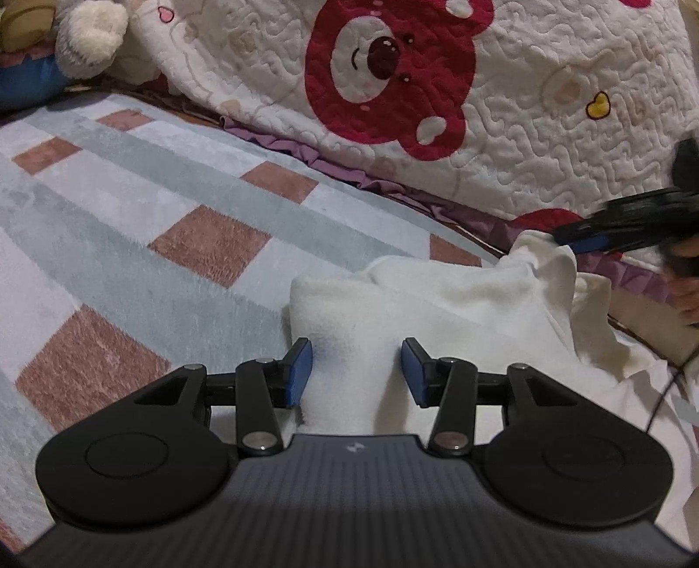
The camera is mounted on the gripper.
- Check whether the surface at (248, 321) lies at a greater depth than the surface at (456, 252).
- no
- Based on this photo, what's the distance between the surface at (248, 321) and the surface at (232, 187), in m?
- 0.155 m
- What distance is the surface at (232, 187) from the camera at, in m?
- 0.284 m
